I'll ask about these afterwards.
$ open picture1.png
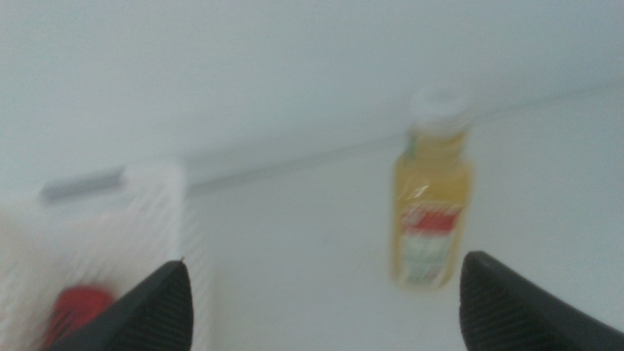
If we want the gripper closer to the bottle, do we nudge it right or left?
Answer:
right
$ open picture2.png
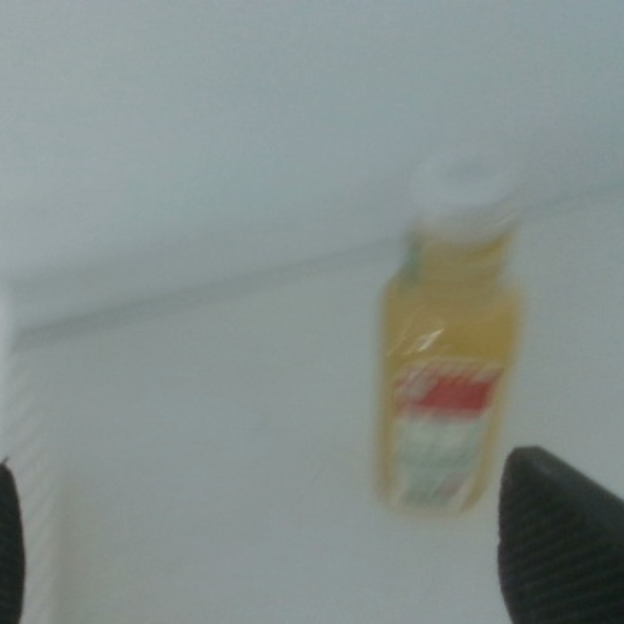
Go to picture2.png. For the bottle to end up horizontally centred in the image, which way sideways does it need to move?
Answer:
left
